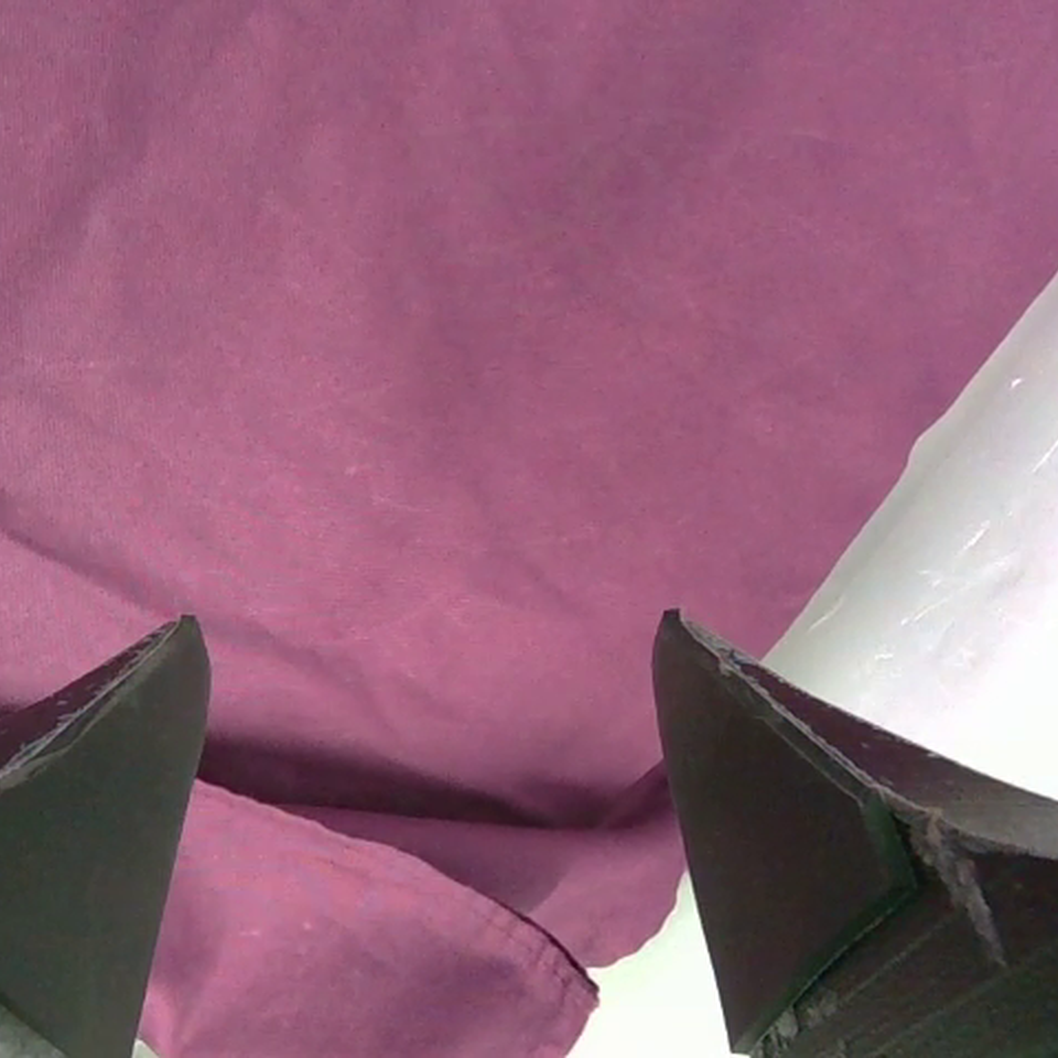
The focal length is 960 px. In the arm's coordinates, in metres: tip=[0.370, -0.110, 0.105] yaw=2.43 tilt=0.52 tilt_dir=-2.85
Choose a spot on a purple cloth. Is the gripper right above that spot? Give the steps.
Purple cloth: at (400, 331)
Where the gripper would land: (315, 437)
Error right in the picture: about 0.021 m
Error up in the picture: about 0.025 m
Picture right, in the arm's axes = (cos(yaw), sin(yaw)) = (cos(2.43), sin(2.43)) = (-0.757, 0.653)
Picture up, in the arm's axes = (-sin(yaw), cos(yaw)) = (-0.653, -0.757)
Move = error right * picture right + error up * picture up = 0.021 * (-0.757, 0.653) + 0.025 * (-0.653, -0.757) = (-0.032, -0.005) m
Goal = tip + move = (0.370, -0.110) + (-0.032, -0.005) = (0.338, -0.115) m
Distance to move = sqrt((-0.032)^2 + (-0.005)^2) = 0.032 m
Lined up (within 0.02 m)? 0.032 >= 0.02, so no
